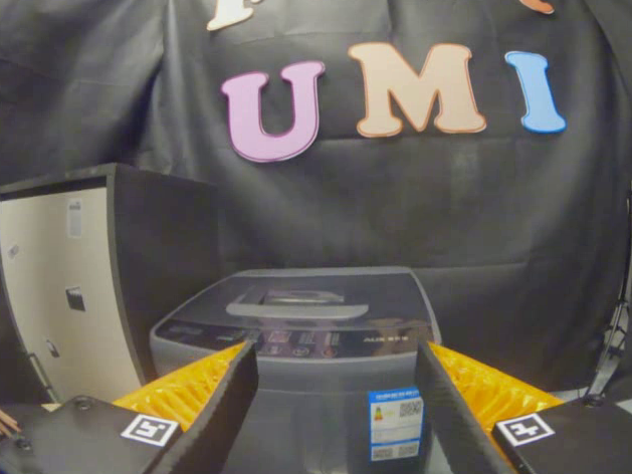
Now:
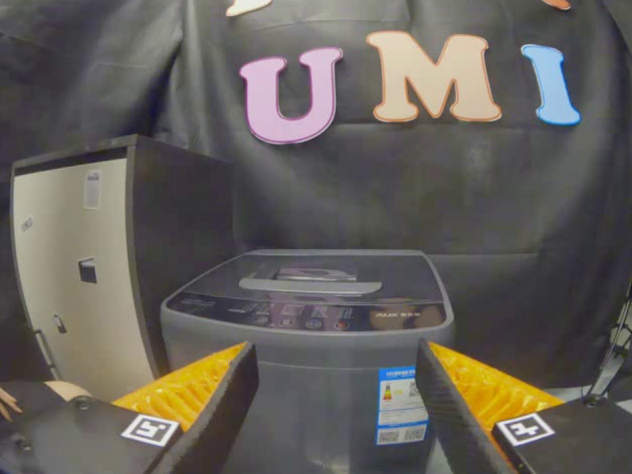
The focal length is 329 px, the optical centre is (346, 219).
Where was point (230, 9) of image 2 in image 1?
[211, 23]
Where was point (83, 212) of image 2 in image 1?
[67, 241]
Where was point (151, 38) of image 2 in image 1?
[132, 54]
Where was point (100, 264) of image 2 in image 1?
[87, 293]
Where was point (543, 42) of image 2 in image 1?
[527, 48]
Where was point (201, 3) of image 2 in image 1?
[182, 17]
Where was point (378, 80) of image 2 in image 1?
[361, 94]
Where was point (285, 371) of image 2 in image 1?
[277, 394]
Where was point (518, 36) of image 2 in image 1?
[502, 43]
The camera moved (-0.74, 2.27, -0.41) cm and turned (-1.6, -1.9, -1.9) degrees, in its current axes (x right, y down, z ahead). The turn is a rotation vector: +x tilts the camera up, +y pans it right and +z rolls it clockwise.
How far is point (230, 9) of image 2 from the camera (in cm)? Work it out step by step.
Match in image 1: (211, 23)
Lens distortion: too large to triangulate
Depth by eye ≈ 82.1 cm
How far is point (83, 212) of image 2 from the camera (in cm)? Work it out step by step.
Match in image 1: (67, 241)
Lens distortion: too large to triangulate
Depth by eye ≈ 32.9 cm
